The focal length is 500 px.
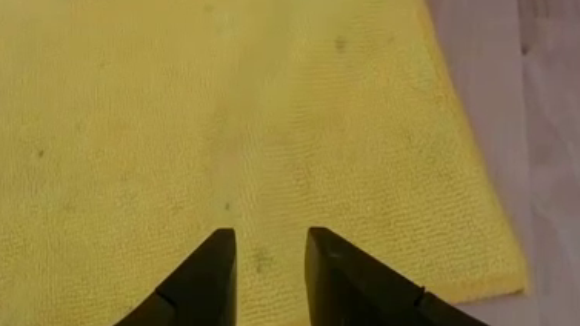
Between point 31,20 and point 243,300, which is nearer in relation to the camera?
point 243,300

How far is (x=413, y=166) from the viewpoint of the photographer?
7.77 inches

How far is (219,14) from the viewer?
0.691 feet

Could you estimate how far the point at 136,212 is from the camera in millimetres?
184

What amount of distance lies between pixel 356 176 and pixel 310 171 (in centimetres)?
1.7

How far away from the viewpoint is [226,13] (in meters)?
0.211

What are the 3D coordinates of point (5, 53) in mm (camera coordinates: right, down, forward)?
(-122, -47, 199)

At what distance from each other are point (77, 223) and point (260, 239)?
0.070 metres

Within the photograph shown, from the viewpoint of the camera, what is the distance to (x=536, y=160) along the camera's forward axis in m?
0.202

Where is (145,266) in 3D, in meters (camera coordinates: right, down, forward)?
(-0.054, 0.038, 0.179)

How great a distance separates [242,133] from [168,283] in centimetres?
12.6

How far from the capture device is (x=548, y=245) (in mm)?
193

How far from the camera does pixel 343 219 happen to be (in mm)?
189

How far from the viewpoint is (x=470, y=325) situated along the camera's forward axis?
0.067 meters

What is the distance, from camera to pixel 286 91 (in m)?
0.203

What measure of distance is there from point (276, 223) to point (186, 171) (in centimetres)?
4.0

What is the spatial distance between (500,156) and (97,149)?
15.6 cm

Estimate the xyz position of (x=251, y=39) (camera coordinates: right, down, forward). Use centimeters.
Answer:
(-1.7, -5.2, 20.8)
